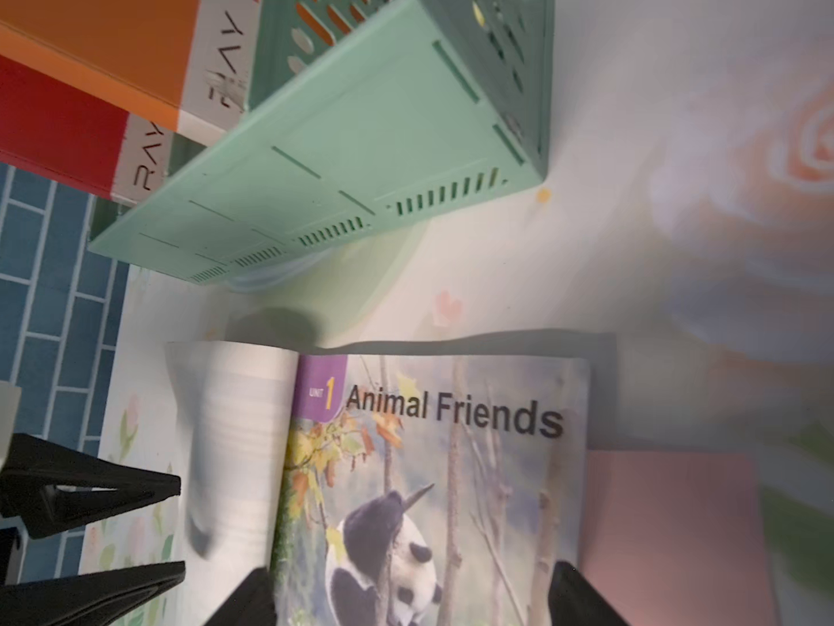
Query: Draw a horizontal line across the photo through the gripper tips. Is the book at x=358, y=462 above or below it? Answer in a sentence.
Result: In the photo, the book at x=358, y=462 is above the gripper tips.
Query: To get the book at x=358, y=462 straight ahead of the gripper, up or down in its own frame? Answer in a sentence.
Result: You'd move down.
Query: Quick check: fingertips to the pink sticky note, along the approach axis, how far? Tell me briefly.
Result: 1.9 centimeters in the pointing direction.
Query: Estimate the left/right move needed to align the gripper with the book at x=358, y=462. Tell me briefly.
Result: Estimate: 2.0 centimeters left.
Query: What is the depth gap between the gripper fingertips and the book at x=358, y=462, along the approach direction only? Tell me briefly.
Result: About 8.8 centimeters.
